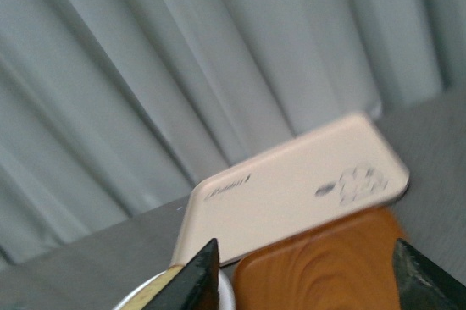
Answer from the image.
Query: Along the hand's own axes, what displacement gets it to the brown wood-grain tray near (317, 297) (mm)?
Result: right 42, down 239 and forward 177
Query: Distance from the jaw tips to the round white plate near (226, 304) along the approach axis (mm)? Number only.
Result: 178
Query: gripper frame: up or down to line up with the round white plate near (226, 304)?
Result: down
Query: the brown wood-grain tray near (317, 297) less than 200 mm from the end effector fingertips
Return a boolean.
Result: false
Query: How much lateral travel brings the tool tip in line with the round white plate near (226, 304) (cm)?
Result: left 6.0
